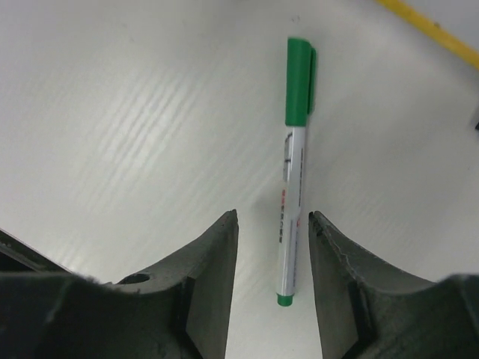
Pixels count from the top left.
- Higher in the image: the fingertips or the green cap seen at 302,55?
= the green cap seen at 302,55
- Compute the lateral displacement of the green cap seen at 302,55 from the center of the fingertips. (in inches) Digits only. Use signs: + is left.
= -0.6
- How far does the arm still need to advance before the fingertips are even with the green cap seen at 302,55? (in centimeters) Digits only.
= 6.3
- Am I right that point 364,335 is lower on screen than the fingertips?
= yes
